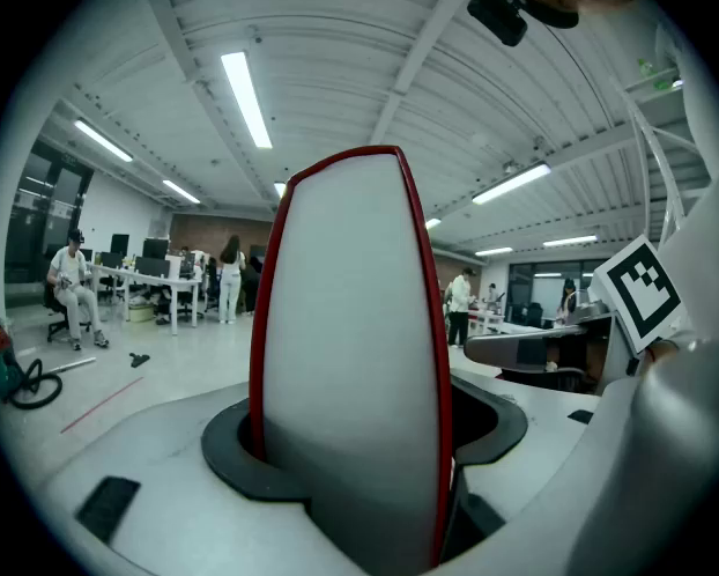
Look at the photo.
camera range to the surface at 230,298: 109.6 in.
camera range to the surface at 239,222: 165.2 in.
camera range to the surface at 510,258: 184.3 in.
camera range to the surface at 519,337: 4.1 in.
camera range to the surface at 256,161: 93.1 in.
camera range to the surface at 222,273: 105.8 in.
